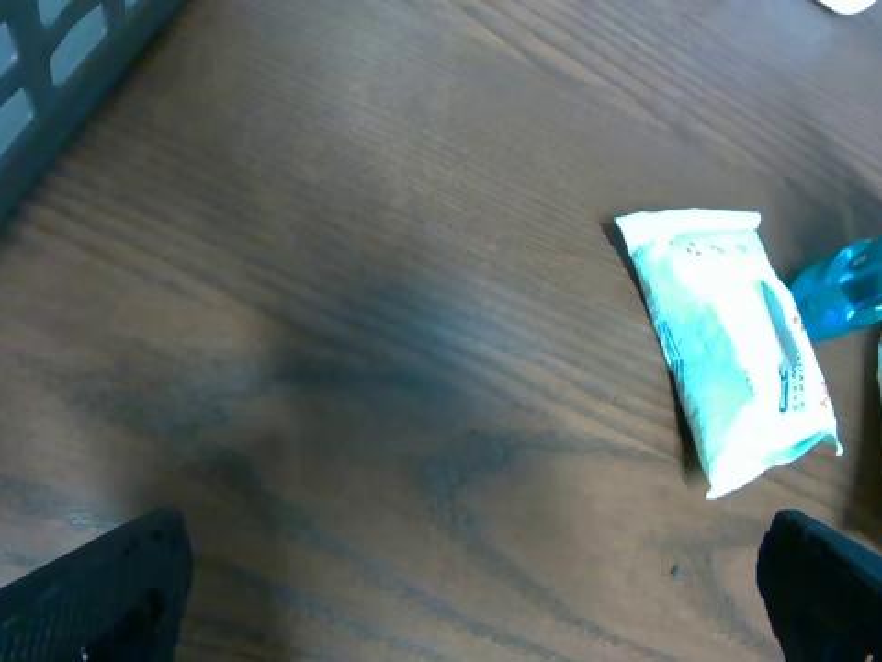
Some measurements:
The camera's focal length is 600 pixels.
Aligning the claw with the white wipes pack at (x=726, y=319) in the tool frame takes 10 cm to the right and 3 cm down.
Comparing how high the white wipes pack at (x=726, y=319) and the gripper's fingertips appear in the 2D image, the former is higher.
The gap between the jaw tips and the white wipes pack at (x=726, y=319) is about 18 cm.
